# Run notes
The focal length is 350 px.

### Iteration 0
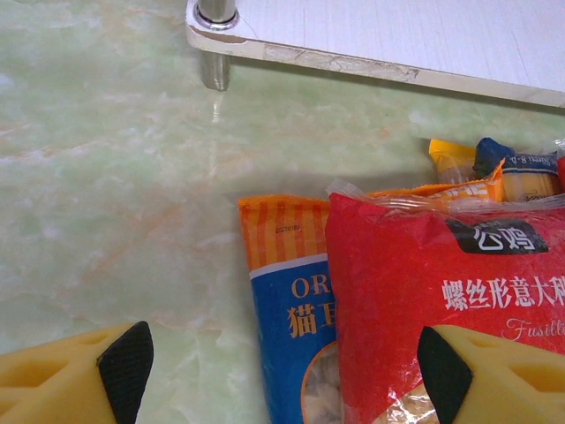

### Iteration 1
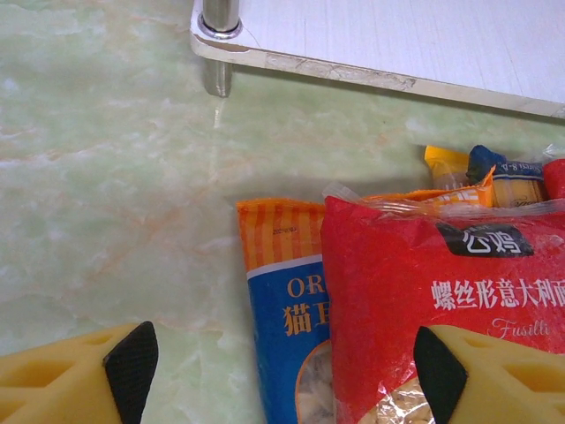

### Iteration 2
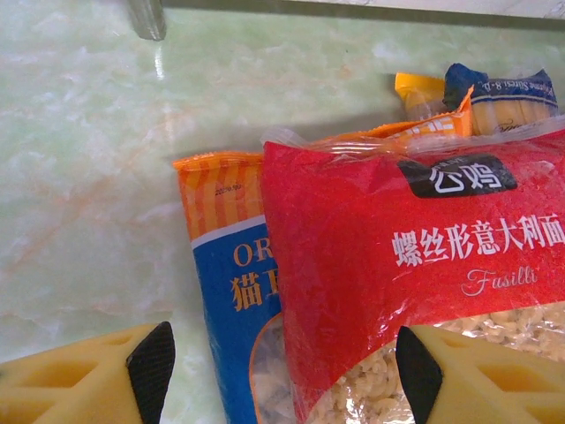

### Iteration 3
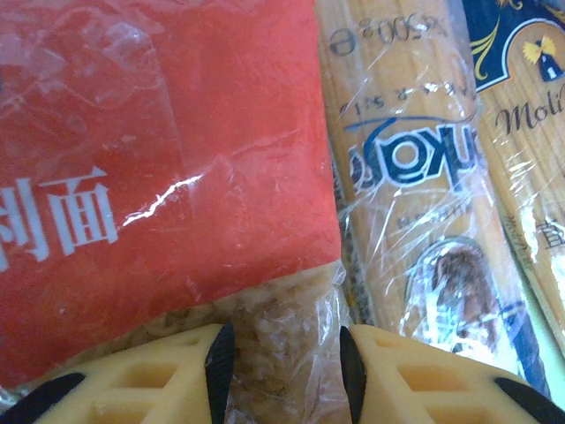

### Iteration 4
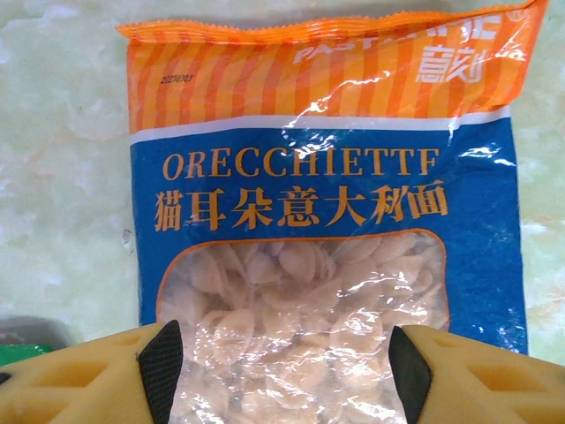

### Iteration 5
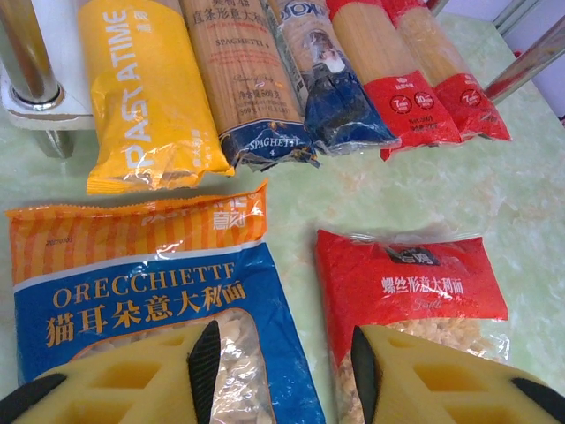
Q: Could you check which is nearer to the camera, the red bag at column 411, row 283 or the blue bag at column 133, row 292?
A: The blue bag
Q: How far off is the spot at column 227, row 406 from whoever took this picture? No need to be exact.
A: Approximately 22 cm
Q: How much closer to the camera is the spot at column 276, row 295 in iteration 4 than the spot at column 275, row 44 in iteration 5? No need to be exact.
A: 16 cm
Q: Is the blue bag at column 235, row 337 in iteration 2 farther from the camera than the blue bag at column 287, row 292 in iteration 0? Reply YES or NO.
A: NO
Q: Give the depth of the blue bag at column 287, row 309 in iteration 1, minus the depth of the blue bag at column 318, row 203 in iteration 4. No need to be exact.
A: 5 cm
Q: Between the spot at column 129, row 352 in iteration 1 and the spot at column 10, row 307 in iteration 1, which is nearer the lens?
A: The spot at column 129, row 352 in iteration 1
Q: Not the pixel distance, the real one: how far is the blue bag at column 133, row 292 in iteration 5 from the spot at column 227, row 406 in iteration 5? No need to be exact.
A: Approximately 9 cm
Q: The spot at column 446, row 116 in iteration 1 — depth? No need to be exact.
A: Approximately 35 cm
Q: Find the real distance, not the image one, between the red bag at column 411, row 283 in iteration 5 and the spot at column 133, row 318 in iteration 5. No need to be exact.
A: Approximately 21 cm
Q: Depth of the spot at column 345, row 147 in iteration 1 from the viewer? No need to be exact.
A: Approximately 31 cm
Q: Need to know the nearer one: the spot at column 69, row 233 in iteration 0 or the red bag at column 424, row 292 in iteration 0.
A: The red bag at column 424, row 292 in iteration 0
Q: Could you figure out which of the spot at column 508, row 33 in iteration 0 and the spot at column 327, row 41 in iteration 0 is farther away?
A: The spot at column 508, row 33 in iteration 0
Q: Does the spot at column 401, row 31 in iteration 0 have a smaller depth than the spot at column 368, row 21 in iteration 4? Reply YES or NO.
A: NO
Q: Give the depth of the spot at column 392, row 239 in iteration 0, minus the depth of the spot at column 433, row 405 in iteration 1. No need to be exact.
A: 8 cm
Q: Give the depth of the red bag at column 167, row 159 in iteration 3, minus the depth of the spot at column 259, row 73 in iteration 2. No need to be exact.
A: -19 cm
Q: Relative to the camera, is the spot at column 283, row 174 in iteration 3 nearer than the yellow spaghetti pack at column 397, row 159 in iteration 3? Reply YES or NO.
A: YES
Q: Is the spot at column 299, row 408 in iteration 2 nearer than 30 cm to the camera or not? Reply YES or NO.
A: YES
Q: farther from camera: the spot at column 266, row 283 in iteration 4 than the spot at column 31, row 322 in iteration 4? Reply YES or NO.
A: NO
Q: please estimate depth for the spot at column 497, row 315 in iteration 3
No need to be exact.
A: Approximately 12 cm
